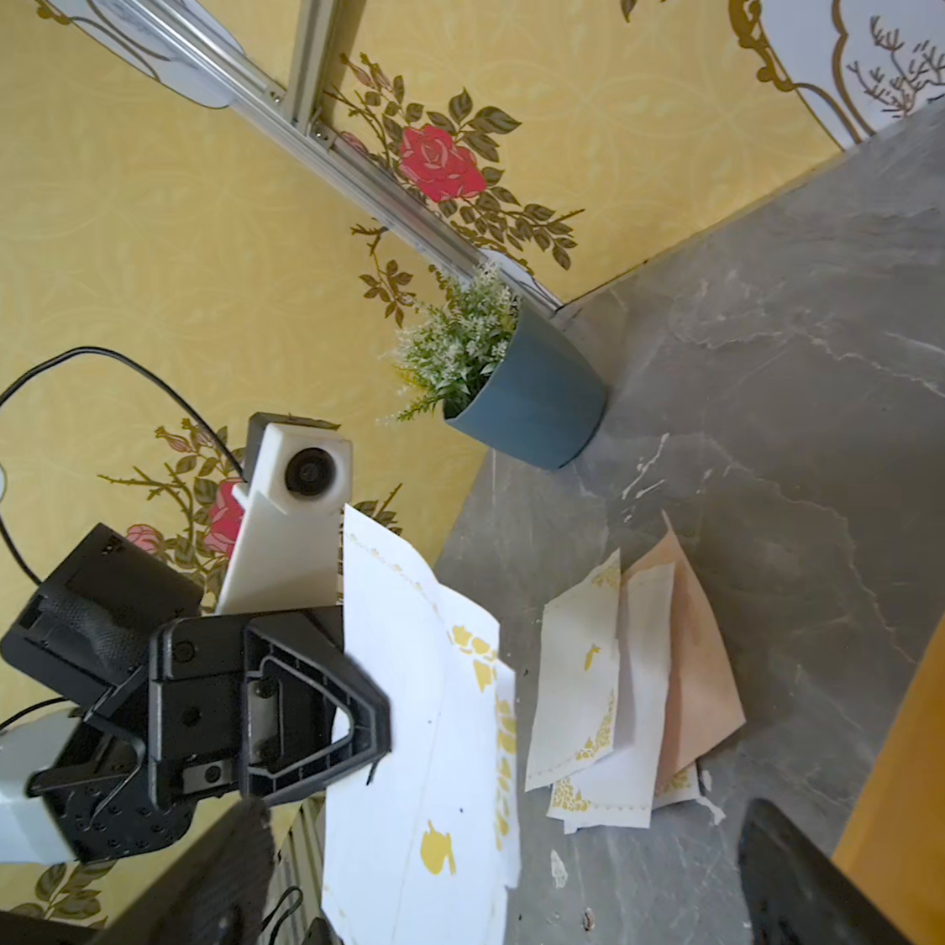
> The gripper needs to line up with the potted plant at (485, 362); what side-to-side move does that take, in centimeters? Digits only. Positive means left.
0.8
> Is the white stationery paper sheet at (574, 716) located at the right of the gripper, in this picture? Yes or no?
yes
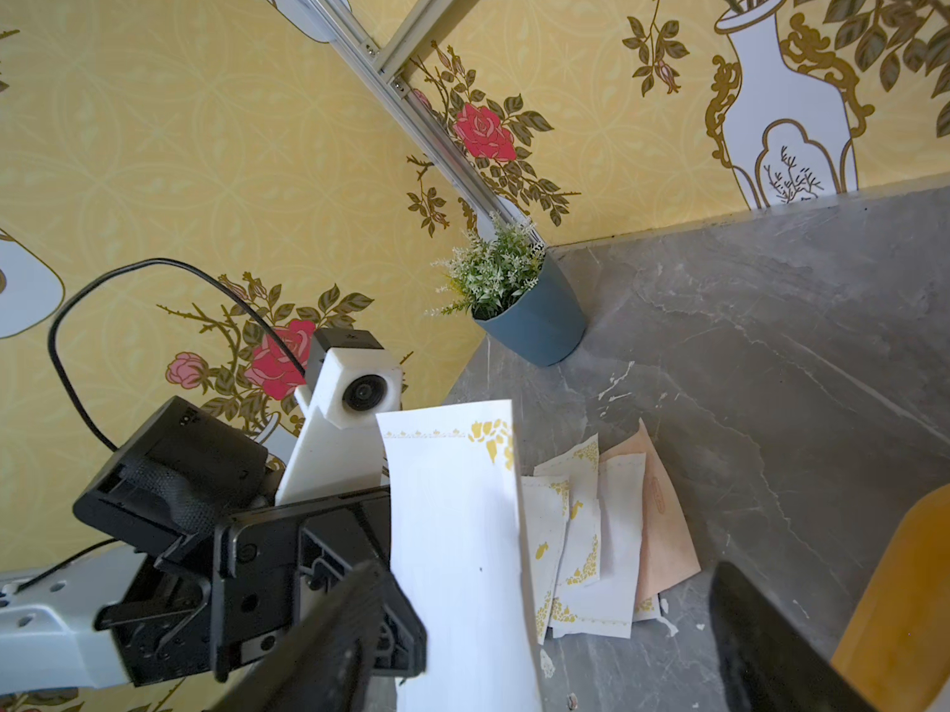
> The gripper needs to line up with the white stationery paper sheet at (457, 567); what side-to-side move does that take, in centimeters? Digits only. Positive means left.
2.9
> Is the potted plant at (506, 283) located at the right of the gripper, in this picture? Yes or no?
no
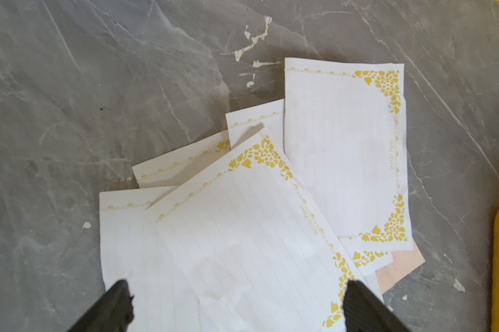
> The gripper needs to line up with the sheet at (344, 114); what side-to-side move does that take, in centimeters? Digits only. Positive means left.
-9.1
